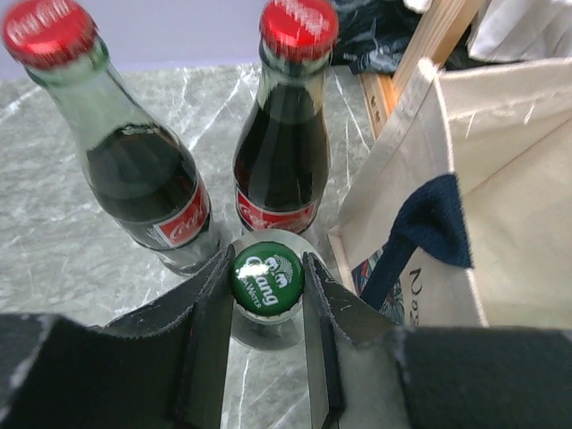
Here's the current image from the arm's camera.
What is the distance between the camera and the spot at [159, 74]?
(1) 453 millimeters
(2) 314 millimeters
(1)
Pick the nearer of the spot at [156, 240] and the spot at [25, 290].
(1) the spot at [156, 240]
(2) the spot at [25, 290]
(1)
Determine whether the spot at [419, 216] is located at a distance greater than 80 millimeters from the camera.
(1) No
(2) Yes
(2)
Range to the spot at [117, 253]?
(1) 368 millimeters
(2) 170 millimeters
(3) 798 millimeters
(1)
Need the closer of the spot at [20, 238] and the spot at [434, 167] to the camera.
(1) the spot at [434, 167]
(2) the spot at [20, 238]
(1)
